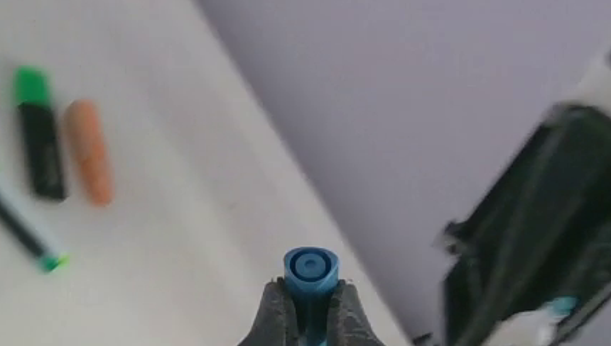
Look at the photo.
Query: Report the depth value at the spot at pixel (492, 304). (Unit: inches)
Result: 8.9 in
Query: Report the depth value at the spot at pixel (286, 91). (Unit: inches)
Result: 31.7 in
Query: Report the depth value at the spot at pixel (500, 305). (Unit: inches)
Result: 8.9 in
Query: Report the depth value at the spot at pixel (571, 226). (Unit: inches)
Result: 9.4 in
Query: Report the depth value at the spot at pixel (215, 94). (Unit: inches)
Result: 27.2 in
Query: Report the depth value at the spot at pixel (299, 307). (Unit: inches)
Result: 5.1 in
